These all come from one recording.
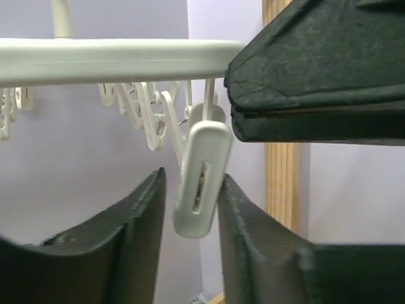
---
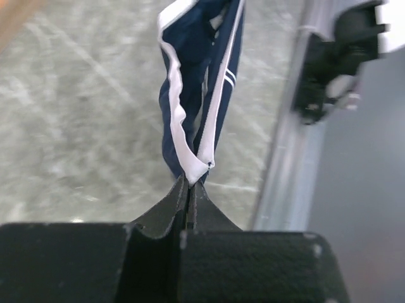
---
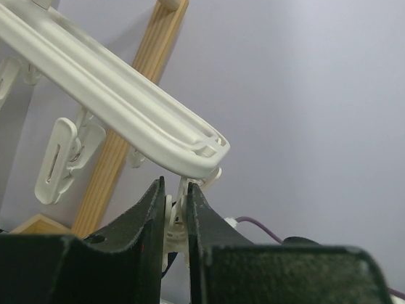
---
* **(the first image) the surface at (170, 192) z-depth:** 60.0 centimetres
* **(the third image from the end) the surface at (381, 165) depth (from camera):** 42.6 centimetres
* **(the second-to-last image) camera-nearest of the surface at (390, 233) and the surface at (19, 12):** the surface at (19, 12)
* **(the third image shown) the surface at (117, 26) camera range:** 51.4 centimetres
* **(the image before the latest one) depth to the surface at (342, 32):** 38.5 centimetres
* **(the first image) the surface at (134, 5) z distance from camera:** 49.4 centimetres
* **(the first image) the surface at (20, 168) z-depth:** 40.9 centimetres
